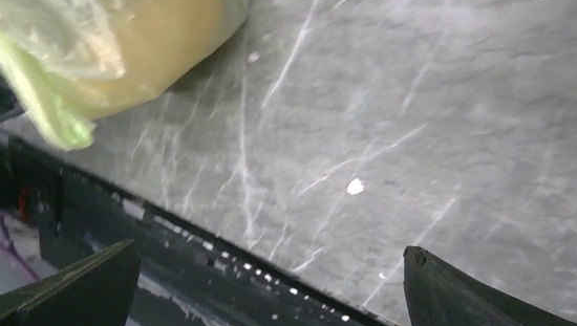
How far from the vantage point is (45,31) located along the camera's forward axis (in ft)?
0.821

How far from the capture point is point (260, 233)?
31.8 centimetres

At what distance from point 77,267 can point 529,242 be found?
0.199 meters

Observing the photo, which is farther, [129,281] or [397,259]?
[397,259]

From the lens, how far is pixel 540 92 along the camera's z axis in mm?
205

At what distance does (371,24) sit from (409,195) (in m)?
0.094

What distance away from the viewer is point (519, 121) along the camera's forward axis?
21.2cm

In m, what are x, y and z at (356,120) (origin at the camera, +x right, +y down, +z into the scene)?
(0.038, -0.024, 0.261)

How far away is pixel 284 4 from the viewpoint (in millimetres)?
277

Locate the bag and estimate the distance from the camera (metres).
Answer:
[42, 7], 0.249 metres

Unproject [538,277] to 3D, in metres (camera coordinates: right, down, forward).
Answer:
(0.121, 0.055, 0.217)

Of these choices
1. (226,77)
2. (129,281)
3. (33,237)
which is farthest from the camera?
(33,237)

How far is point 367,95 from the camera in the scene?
25.5cm

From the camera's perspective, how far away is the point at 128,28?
0.824ft

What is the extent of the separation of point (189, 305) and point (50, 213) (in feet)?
0.688

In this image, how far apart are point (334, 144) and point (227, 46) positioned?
101 millimetres

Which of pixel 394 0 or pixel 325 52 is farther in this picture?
pixel 325 52

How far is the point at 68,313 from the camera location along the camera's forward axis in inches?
3.93
